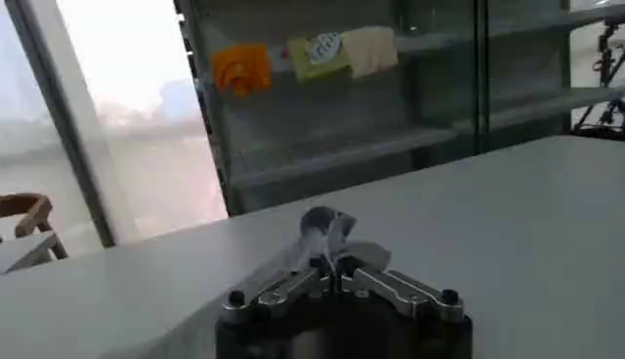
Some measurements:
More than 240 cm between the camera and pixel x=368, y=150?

no

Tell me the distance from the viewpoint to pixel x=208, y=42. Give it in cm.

135.4

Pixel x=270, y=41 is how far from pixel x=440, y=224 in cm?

123.0

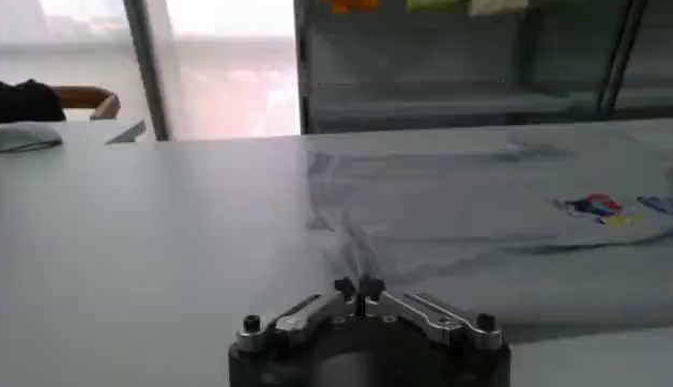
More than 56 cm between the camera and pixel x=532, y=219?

no

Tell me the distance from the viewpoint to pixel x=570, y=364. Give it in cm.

21.0

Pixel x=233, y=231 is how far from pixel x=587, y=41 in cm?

132.9

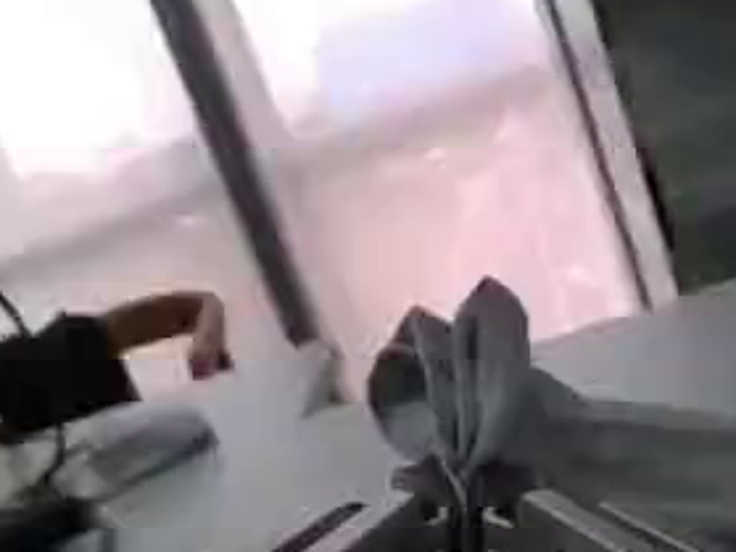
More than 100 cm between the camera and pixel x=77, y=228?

yes

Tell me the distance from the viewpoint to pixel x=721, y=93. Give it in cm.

140.0

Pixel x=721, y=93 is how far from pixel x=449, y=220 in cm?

57.7

